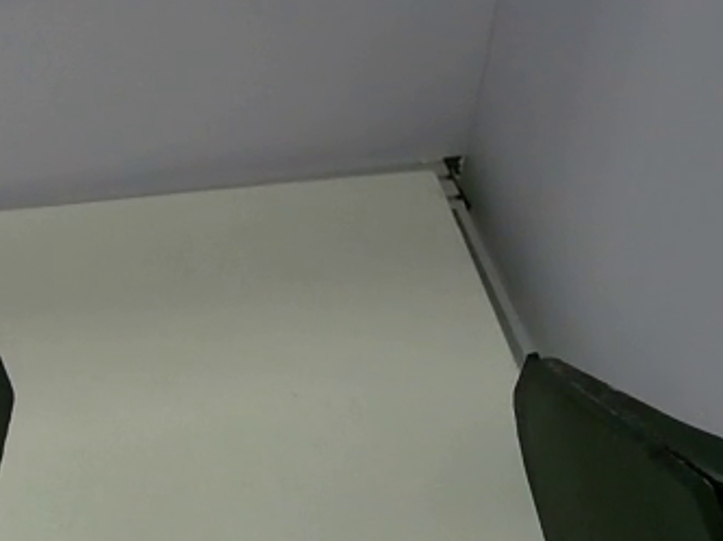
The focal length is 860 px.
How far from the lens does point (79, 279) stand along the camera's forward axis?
0.71m

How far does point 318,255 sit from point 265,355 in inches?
4.74

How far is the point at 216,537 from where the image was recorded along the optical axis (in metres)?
0.57

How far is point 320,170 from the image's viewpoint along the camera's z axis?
0.86 meters

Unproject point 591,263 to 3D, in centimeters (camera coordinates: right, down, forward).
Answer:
(17.3, -0.5, 67.5)

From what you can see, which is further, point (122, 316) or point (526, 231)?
point (526, 231)

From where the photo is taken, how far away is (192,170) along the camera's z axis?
32.12 inches

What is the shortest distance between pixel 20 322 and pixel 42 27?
0.798 feet

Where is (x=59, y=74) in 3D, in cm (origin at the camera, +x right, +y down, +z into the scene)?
(-25.8, -16.8, 70.4)

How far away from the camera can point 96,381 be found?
64.4 cm

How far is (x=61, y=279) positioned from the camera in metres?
0.71

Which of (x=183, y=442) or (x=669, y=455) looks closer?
(x=669, y=455)

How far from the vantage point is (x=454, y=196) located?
85.0 cm

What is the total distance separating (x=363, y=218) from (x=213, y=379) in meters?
0.23

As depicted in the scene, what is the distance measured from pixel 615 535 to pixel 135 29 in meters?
0.67

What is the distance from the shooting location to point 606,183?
639 mm

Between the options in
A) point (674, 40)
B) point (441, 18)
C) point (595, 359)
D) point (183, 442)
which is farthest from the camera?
point (441, 18)

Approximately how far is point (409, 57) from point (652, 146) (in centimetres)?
27.5

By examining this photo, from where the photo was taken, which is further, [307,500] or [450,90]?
[450,90]

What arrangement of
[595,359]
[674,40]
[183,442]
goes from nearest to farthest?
[674,40]
[183,442]
[595,359]

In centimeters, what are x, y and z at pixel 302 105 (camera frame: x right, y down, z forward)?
(-5.6, -15.4, 79.5)

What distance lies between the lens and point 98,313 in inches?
27.12

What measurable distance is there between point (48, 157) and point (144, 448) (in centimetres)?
31.0
